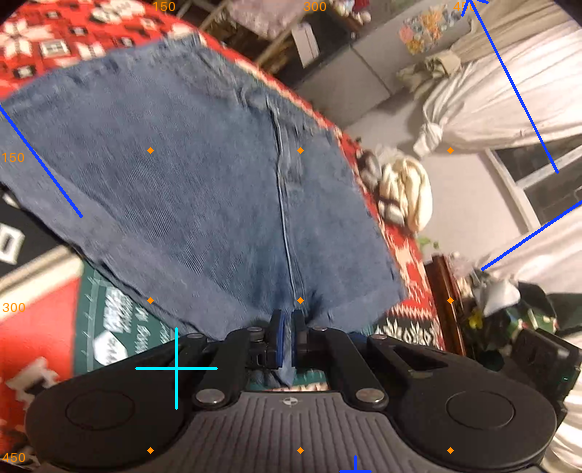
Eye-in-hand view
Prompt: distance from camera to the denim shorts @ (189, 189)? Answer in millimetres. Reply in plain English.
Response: About 193 mm from the camera.

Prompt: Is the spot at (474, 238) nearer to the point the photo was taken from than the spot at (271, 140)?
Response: No.

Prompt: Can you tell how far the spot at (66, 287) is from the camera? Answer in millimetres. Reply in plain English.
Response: Looks like 109 mm.

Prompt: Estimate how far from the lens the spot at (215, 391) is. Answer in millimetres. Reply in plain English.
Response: It's roughly 61 mm from the lens.

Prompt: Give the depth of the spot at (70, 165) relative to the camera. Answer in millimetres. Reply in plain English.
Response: That's 124 mm.

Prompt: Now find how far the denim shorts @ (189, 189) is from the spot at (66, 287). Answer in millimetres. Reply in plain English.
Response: Around 116 mm, point to point.

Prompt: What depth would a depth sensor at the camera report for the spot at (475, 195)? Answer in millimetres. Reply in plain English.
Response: Depth: 1183 mm.

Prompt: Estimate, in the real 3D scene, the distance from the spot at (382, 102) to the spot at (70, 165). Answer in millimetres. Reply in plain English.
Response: roughly 2071 mm

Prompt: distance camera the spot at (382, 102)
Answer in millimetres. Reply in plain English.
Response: 1705 mm.

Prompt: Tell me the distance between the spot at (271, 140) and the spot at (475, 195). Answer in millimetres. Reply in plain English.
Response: Around 1348 mm, point to point.

